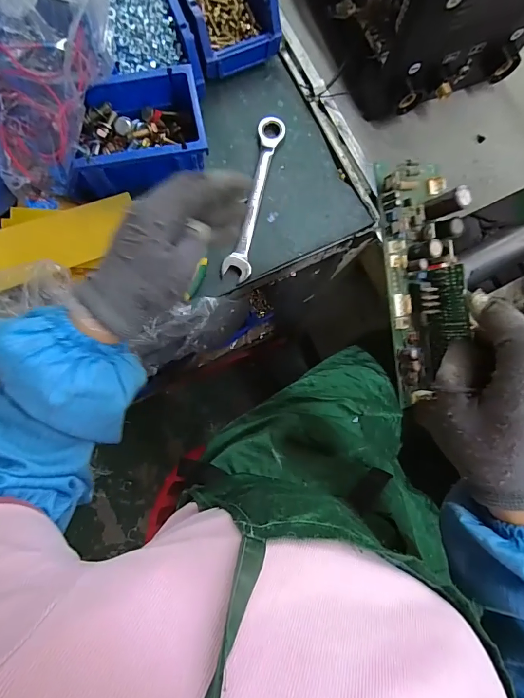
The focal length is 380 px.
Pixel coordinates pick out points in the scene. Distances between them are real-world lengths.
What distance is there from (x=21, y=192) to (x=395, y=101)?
17.62 inches

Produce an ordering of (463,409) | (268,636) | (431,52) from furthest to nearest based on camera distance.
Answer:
1. (431,52)
2. (463,409)
3. (268,636)

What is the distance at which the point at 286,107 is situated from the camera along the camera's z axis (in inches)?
19.03

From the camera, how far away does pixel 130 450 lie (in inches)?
44.51

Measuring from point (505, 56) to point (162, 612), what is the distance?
662 mm

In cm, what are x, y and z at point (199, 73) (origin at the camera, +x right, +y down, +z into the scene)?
(-7.1, -31.5, 43.6)

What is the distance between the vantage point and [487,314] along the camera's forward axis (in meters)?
0.24

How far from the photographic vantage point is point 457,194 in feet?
0.87

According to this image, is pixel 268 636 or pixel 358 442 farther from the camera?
pixel 358 442

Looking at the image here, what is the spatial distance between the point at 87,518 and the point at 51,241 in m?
0.95

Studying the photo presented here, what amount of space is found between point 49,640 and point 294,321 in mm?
964

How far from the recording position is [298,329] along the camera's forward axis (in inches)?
42.71

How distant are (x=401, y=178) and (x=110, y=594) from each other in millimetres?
309

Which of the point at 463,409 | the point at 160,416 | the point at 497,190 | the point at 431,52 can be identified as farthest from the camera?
the point at 160,416

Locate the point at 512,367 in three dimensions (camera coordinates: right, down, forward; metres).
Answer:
(0.147, 0.011, 0.224)

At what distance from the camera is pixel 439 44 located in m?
0.42

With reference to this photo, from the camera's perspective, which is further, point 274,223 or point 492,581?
point 274,223

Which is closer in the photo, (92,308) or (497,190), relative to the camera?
(92,308)

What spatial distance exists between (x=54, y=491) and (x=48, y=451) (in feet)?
0.11

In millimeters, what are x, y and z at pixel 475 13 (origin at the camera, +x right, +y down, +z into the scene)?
(220, -347, 395)

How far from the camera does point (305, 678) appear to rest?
17.2cm

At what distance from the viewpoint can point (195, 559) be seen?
0.21 m

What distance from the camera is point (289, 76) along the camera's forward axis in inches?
19.02
